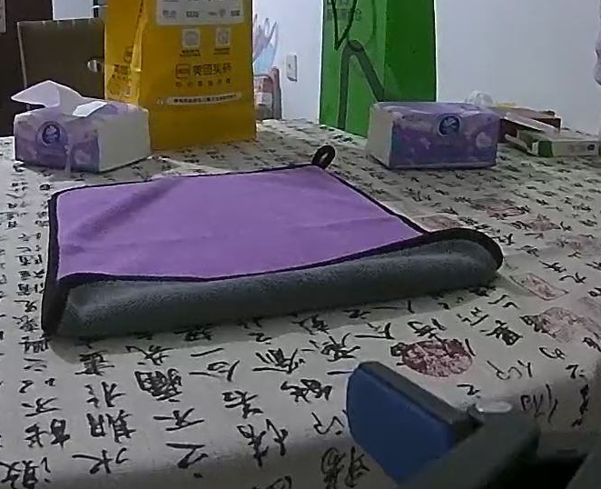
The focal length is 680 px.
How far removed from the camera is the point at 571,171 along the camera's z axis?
0.773 m

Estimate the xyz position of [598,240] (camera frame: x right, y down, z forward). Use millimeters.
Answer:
(257, 0, 540)

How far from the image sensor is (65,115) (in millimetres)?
698

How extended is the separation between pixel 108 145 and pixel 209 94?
0.175 metres

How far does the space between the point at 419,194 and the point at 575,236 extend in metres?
0.167

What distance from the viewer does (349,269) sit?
0.418 metres

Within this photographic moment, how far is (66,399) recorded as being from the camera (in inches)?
11.74

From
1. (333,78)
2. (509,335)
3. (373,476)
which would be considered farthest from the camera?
(333,78)

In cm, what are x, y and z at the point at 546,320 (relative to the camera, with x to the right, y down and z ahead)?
(15.3, 4.7, 39.8)

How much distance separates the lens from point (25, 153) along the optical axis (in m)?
0.744

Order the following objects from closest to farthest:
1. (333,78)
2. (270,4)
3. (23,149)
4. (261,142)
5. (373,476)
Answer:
1. (373,476)
2. (23,149)
3. (261,142)
4. (333,78)
5. (270,4)

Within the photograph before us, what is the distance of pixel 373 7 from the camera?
883 millimetres

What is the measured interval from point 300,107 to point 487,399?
2.086m

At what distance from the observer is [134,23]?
817 millimetres

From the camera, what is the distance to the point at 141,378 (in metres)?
0.322

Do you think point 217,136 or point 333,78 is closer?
point 217,136

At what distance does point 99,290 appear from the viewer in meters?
0.372

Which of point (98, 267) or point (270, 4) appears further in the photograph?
point (270, 4)

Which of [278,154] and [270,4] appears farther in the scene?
[270,4]

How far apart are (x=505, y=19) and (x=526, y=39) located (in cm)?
7.6

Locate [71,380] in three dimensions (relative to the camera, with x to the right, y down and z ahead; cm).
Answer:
(-11.0, 6.8, 31.4)

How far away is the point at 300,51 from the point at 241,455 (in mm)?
2098

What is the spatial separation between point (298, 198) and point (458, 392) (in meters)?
0.328
